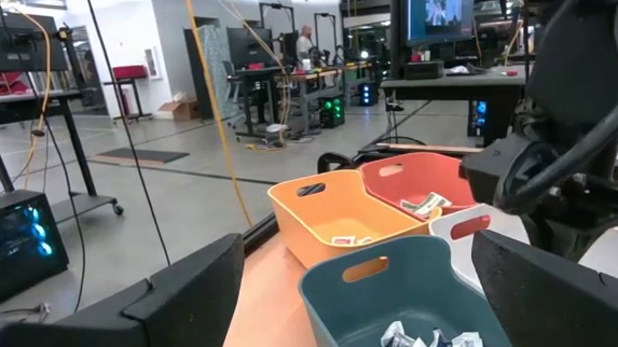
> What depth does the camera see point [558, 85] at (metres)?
Its depth is about 0.177 metres.
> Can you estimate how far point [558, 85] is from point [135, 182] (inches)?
Looks like 125.9 inches.
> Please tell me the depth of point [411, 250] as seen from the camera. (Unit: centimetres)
32.2 centimetres.
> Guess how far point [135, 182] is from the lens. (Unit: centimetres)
Looks like 295.6 centimetres.
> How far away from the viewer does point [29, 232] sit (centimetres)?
175.7 centimetres.
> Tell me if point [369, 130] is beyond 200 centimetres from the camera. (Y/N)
Y
